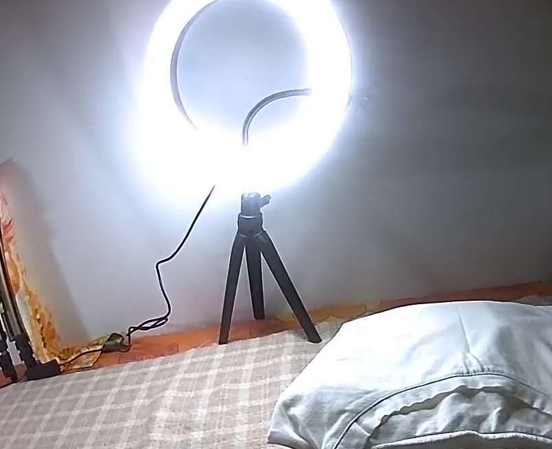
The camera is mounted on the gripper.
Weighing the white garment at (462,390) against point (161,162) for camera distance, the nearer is the white garment at (462,390).
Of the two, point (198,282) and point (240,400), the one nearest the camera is point (240,400).
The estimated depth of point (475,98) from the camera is 54.7 cm.
